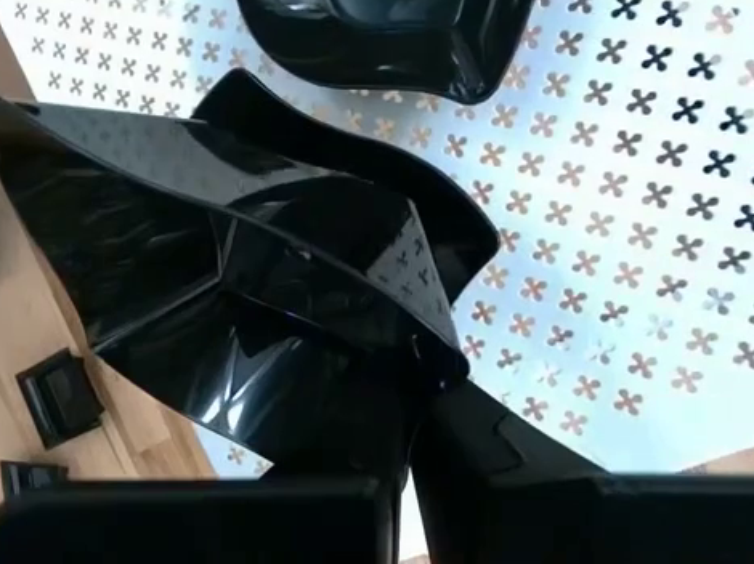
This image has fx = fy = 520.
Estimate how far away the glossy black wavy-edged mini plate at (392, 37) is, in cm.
13.8
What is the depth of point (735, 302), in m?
0.132
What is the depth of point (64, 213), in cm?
10.5
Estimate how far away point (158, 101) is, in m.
0.185
